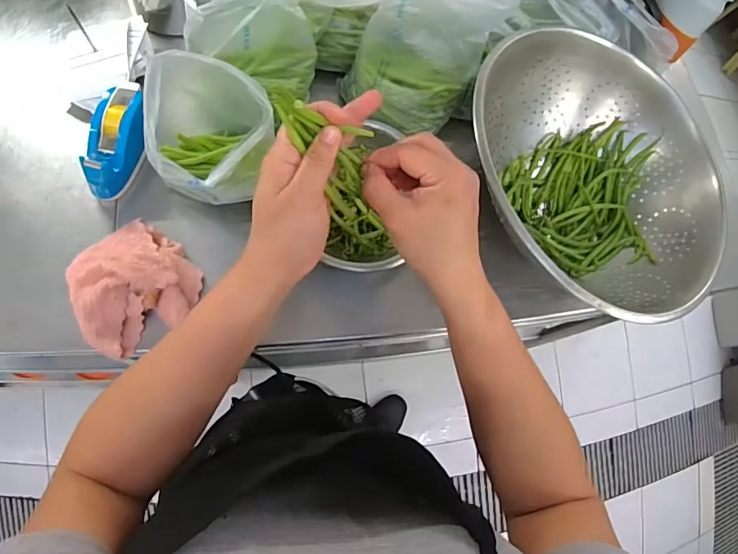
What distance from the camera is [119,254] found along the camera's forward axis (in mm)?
433

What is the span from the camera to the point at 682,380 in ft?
5.139

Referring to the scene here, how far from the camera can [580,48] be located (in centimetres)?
49.6

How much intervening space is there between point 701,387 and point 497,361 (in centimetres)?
174.2

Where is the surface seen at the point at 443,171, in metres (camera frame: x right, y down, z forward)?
(0.049, -0.069, 0.324)

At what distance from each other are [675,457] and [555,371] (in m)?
0.652

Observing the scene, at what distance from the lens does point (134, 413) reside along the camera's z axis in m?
0.298

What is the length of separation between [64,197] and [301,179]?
1.062ft

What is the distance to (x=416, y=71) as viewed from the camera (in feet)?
1.536

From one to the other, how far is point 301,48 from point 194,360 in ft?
1.022

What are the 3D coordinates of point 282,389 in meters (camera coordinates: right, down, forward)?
(-0.091, 0.121, 0.524)

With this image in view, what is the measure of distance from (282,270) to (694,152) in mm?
516

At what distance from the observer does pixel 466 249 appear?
1.094 ft

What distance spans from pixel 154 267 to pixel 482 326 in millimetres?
293

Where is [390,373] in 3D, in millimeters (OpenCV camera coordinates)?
(63, 280, 1452)

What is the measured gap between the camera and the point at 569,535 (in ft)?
1.006

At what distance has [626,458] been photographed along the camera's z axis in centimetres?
150.2

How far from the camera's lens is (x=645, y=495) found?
4.655ft
